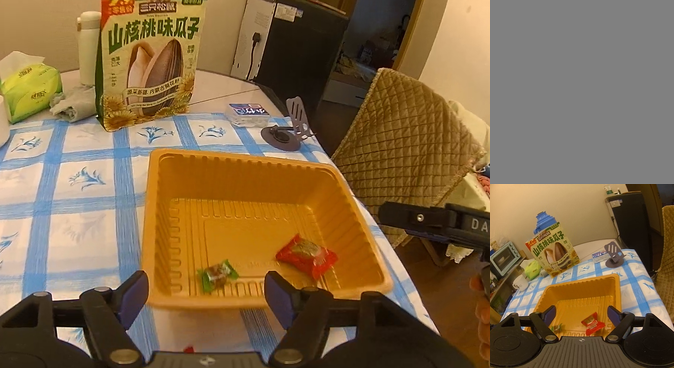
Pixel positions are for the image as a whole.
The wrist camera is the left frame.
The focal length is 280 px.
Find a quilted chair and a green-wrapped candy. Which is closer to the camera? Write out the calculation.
Quilted chair: pixel (405, 147), depth ≈ 67.7 cm
Green-wrapped candy: pixel (217, 274), depth ≈ 29.9 cm
Compare the depths: 29.9 < 67.7
Closer: green-wrapped candy
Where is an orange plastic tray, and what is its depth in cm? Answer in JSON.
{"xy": [252, 170], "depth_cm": 37.9}
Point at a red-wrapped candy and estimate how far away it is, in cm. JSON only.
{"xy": [307, 254], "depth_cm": 31.5}
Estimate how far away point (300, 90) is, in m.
0.947
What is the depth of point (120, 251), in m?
0.316
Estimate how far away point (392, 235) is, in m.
0.739
